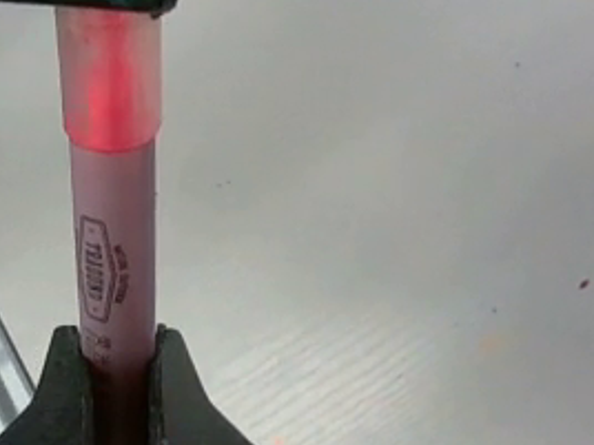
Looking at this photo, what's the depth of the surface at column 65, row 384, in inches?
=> About 4.5in
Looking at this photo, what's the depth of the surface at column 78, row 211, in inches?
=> About 4.4in
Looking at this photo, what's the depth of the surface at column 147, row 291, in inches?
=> About 4.7in
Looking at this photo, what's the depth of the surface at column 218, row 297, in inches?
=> About 14.2in
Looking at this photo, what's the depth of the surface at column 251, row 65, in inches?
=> About 15.2in
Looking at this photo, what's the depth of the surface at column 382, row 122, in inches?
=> About 14.1in
